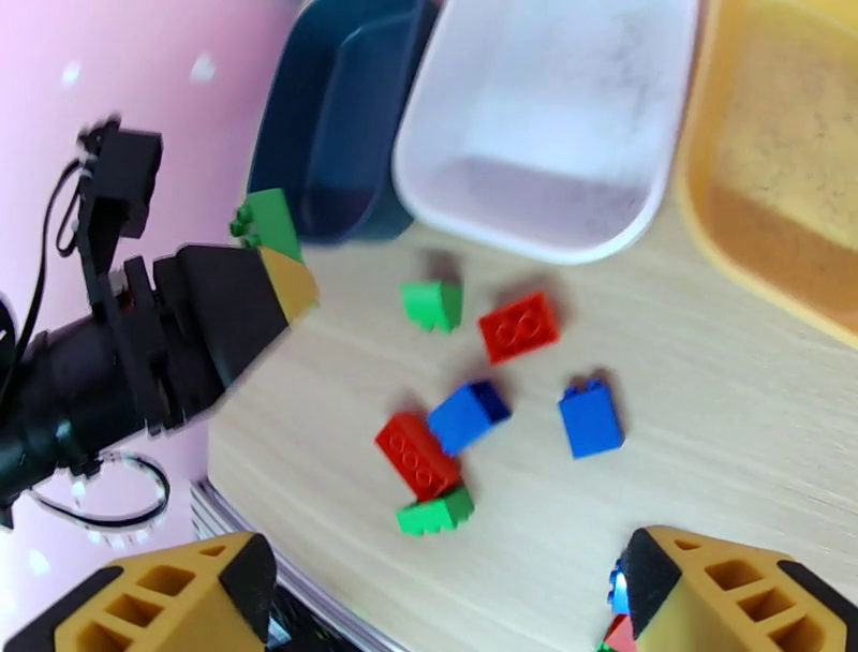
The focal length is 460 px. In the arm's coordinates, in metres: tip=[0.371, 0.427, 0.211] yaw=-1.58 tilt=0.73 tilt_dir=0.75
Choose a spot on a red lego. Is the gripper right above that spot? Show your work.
Red lego: pixel (522, 327)
Going straight down, the gripper lands at: (614, 427)
Offset right in the picture ~ -0.056 m
Offset up in the picture ~ 0.059 m
Picture right, in the arm's axes = (cos(yaw), sin(yaw)) = (cos(-1.58), sin(-1.58)) = (-0.009, -1.000)
Picture up, in the arm's axes = (-sin(yaw), cos(yaw)) = (1.000, -0.009)
Move = offset right * picture right + offset up * picture up = -0.056 * (-0.009, -1.000) + 0.059 * (1.000, -0.009) = (0.060, 0.055) m
Target = tip + move = (0.371, 0.427) + (0.060, 0.055) = (0.431, 0.482) m
Length of the move = sqrt(0.060**2 + 0.055**2) = 0.081 m
Lined up (within 0.02 m)? 0.081 >= 0.02, so no
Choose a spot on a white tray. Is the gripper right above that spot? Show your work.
White tray: pixel (541, 128)
Going straight down, the gripper lands at: (614, 427)
Offset right in the picture ~ -0.041 m
Offset up in the picture ~ 0.195 m
Picture right, in the arm's axes = (cos(yaw), sin(yaw)) = (cos(-1.58), sin(-1.58)) = (-0.009, -1.000)
Picture up, in the arm's axes = (-sin(yaw), cos(yaw)) = (1.000, -0.009)
Move = offset right * picture right + offset up * picture up = -0.041 * (-0.009, -1.000) + 0.195 * (1.000, -0.009) = (0.195, 0.039) m
Target = tip + move = (0.371, 0.427) + (0.195, 0.039) = (0.566, 0.466) m
Length of the move = sqrt(0.195**2 + 0.039**2) = 0.199 m
Lined up (within 0.02 m)? 0.199 >= 0.02, so no
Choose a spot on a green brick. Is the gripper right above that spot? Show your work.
Green brick: pixel (263, 220)
Going straight down, the gripper lands at: (614, 427)
Offset right in the picture ~ -0.137 m
Offset up in the picture ~ 0.111 m
Picture right, in the arm's axes = (cos(yaw), sin(yaw)) = (cos(-1.58), sin(-1.58)) = (-0.009, -1.000)
Picture up, in the arm's axes = (-sin(yaw), cos(yaw)) = (1.000, -0.009)
Move = offset right * picture right + offset up * picture up = -0.137 * (-0.009, -1.000) + 0.111 * (1.000, -0.009) = (0.112, 0.136) m
Target = tip + move = (0.371, 0.427) + (0.112, 0.136) = (0.483, 0.563) m
Length of the move = sqrt(0.112**2 + 0.136**2) = 0.176 m
Lined up (within 0.02 m)? 0.176 >= 0.02, so no
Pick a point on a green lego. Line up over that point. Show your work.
Green lego: pixel (439, 515)
Going straight down, the gripper lands at: (614, 427)
Offset right in the picture ~ -0.114 m
Offset up in the picture ~ -0.068 m
Picture right, in the arm's axes = (cos(yaw), sin(yaw)) = (cos(-1.58), sin(-1.58)) = (-0.009, -1.000)
Picture up, in the arm's axes = (-sin(yaw), cos(yaw)) = (1.000, -0.009)
Move = offset right * picture right + offset up * picture up = -0.114 * (-0.009, -1.000) + (-0.068) * (1.000, -0.009) = (-0.067, 0.115) m
Target = tip + move = (0.371, 0.427) + (-0.067, 0.115) = (0.304, 0.542) m
Length of the move = sqrt((-0.067)**2 + 0.115**2) = 0.133 m
Lined up before moving (within 0.02 m)? 0.133 >= 0.02, so no
